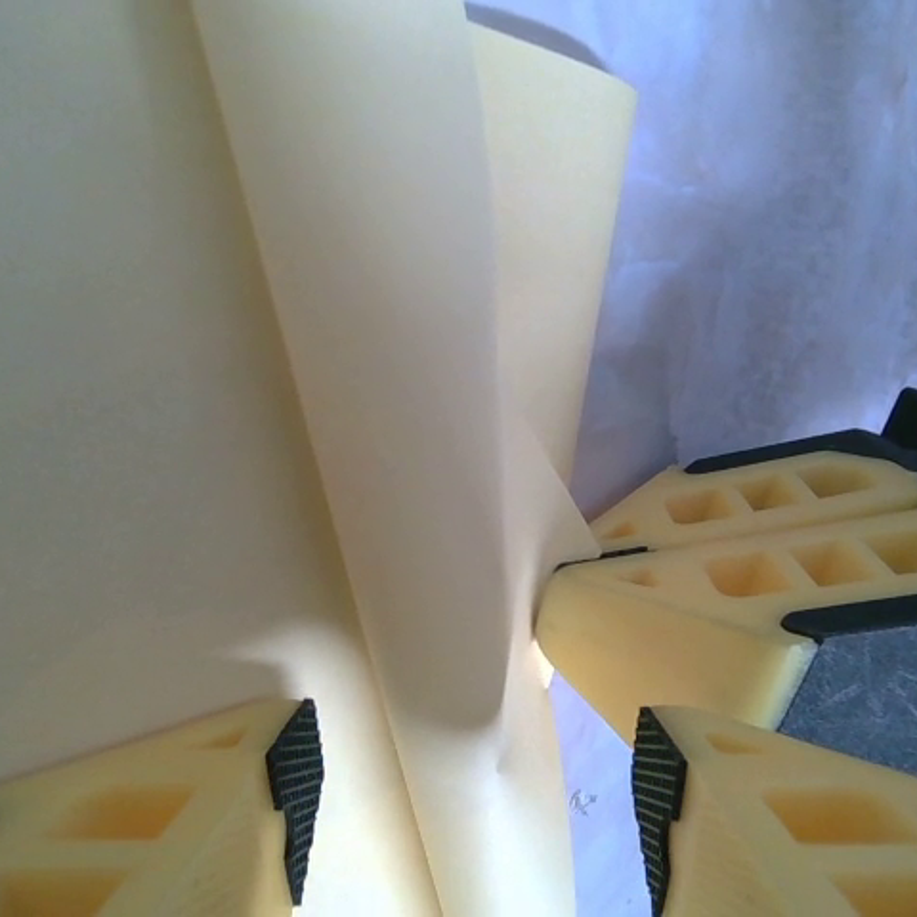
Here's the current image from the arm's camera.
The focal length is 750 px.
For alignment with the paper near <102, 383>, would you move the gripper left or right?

left

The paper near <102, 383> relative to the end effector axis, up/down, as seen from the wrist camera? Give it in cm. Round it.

up: 5 centimetres

